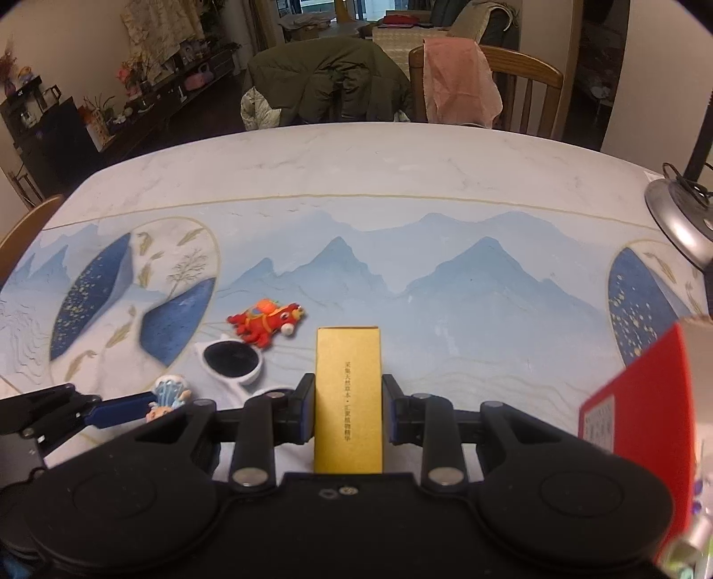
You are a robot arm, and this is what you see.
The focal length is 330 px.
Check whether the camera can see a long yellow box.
yep
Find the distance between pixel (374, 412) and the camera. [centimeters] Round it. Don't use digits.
thirteen centimetres
